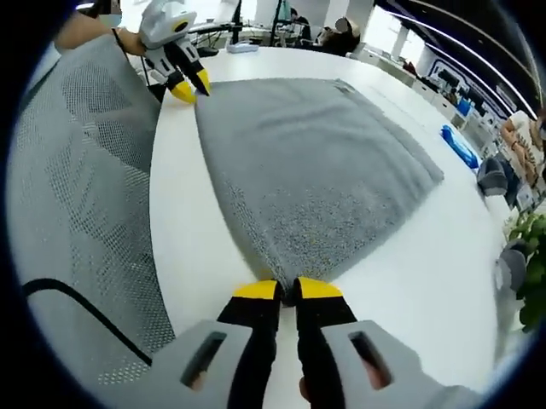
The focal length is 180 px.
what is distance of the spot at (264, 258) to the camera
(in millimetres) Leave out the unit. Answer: 130
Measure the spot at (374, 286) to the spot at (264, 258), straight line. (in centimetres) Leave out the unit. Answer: 9.7
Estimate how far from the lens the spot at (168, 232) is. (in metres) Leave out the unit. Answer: 0.129
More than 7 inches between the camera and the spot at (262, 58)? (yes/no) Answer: yes
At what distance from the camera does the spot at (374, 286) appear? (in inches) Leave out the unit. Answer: 4.9
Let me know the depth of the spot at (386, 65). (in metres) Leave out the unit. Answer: 2.123
